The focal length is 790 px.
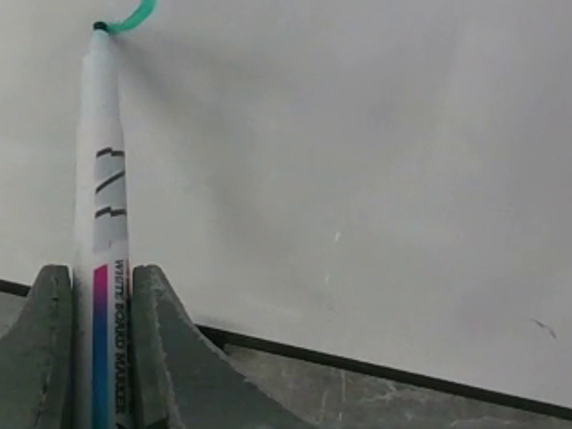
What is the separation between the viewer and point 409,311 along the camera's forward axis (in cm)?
24.9

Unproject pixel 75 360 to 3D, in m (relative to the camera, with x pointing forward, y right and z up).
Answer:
(0.115, -0.032, -0.022)

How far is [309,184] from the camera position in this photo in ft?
0.700

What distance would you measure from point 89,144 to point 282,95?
0.183 feet

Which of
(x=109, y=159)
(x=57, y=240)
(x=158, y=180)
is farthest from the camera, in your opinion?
(x=57, y=240)

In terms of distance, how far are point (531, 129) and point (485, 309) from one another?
6.8 cm

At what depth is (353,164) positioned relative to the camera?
0.207 m

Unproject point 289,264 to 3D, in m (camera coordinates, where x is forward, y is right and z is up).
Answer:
(0.237, 0.000, -0.015)

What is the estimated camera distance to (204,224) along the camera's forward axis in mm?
228

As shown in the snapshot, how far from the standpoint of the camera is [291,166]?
20.9 centimetres

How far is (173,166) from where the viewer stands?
0.694 ft

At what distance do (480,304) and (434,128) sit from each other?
69 millimetres

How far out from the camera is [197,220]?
0.227m

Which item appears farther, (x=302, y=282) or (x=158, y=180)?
(x=302, y=282)

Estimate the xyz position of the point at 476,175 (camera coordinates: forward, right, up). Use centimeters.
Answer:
(20.7, 4.5, 1.0)

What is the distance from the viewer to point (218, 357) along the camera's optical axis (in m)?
0.099

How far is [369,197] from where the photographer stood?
0.215m

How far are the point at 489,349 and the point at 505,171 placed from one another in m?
0.075

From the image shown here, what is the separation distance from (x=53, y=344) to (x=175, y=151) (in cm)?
11.4

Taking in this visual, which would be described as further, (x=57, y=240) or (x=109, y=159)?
(x=57, y=240)

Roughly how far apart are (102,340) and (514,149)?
12.1cm

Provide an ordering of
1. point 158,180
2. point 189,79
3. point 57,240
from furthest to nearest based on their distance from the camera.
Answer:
point 57,240 > point 158,180 > point 189,79

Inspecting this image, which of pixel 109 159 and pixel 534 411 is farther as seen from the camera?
pixel 534 411
